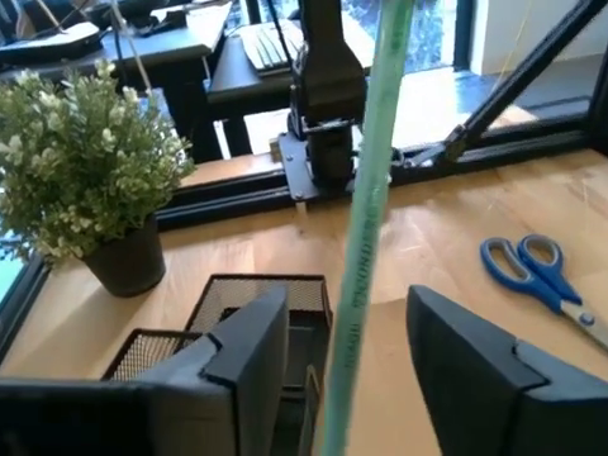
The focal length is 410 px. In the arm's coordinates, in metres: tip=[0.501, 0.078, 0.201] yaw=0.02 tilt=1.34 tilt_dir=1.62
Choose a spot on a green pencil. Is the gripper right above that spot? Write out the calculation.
Green pencil: at (369, 190)
Spot straight below the gripper: (345, 303)
Error right in the image ≈ 0.009 m
Error up in the image ≈ 0.003 m
Image right, in the arm's axes = (cos(yaw), sin(yaw)) = (cos(0.02), sin(0.02)) = (1.000, 0.020)
Image up, in the arm's axes = (-sin(yaw), cos(yaw)) = (-0.020, 1.000)
Move = error right × image right + error up × image up = 0.009 × (1.000, 0.020) + 0.003 × (-0.020, 1.000) = (0.009, 0.003) m
New position = tip + move = (0.501, 0.078) + (0.009, 0.003) = (0.510, 0.081) m
Length of the move = √(0.009² + 0.003²) = 0.009 m
Lined up (within 0.02 m)? 0.009 < 0.02, so yes
